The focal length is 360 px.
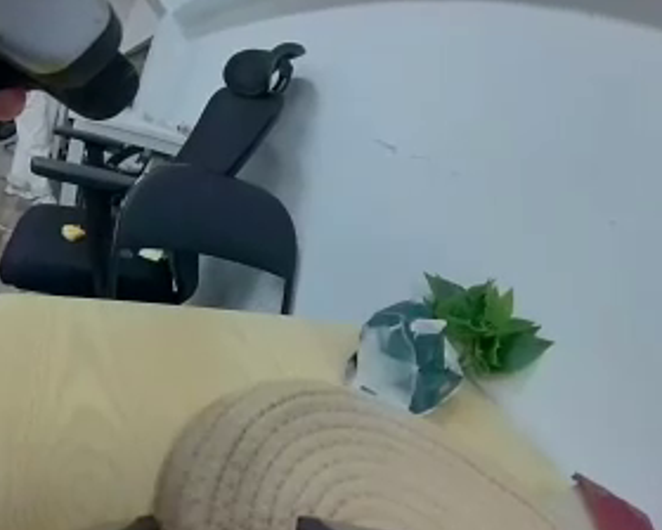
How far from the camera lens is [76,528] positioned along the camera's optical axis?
0.359ft

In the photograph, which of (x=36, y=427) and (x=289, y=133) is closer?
(x=36, y=427)

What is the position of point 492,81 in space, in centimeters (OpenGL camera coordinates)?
(29.2, 32.4, -62.9)

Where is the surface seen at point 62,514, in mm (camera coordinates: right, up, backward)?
(-125, -119, -112)

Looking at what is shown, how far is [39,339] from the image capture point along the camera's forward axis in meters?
0.20

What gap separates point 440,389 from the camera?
1.206ft

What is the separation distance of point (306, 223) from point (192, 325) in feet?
2.13

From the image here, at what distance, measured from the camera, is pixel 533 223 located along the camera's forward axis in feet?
1.79

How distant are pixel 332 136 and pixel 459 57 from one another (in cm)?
35.6

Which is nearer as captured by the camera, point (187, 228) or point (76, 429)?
point (76, 429)

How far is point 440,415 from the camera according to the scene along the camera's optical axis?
1.296 ft

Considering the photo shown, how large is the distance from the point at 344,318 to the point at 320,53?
775 millimetres

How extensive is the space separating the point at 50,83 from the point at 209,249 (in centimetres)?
73.7

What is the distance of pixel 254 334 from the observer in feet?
1.20

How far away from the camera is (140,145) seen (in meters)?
1.33

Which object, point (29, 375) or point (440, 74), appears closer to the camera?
point (29, 375)

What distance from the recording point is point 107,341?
0.795 ft

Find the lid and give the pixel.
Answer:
[410, 453]
